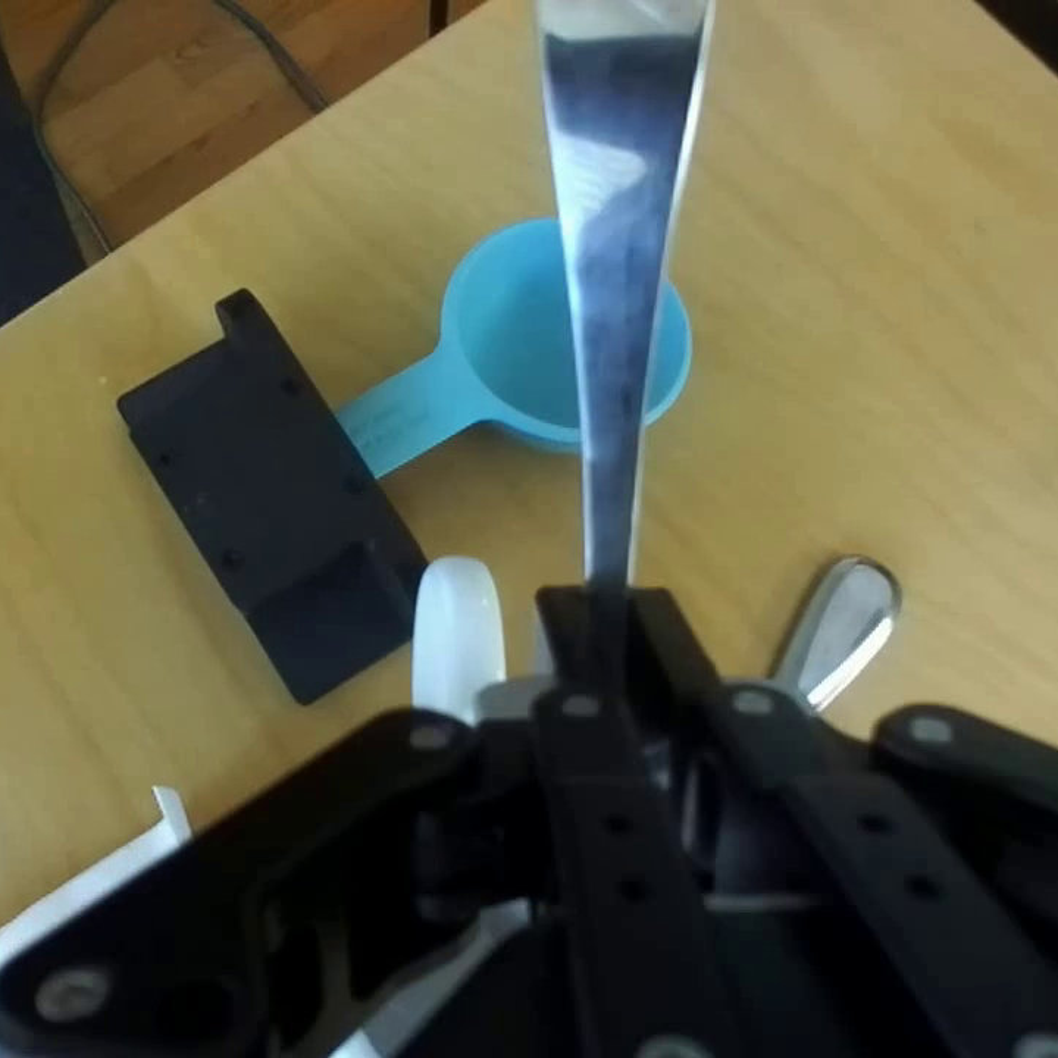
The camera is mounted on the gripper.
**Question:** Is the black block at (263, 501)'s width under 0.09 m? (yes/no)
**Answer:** yes

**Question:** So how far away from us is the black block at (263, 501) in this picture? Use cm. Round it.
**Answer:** About 26 cm.

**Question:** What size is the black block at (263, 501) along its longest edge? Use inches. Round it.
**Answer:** I make the black block at (263, 501) about 4 in.

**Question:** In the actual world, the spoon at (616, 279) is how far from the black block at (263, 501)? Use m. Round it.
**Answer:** Best guess: 0.12 m.

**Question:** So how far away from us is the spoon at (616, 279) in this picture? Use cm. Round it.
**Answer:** The depth is 16 cm.

